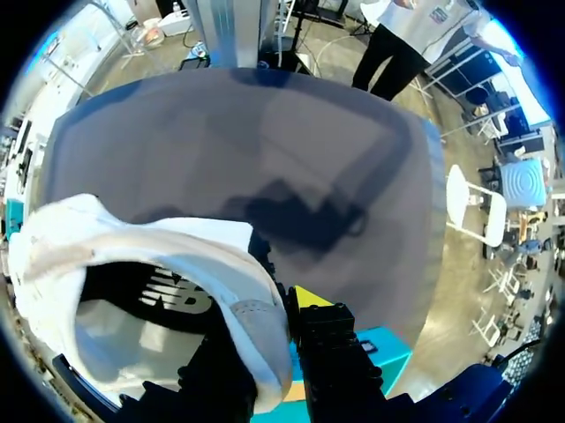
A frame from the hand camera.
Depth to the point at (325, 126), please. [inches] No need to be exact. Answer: 15 in
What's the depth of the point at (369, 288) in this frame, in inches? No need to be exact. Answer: 15 in
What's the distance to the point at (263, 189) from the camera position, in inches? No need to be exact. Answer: 14 in
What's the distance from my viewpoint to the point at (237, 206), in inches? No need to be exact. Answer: 14 in
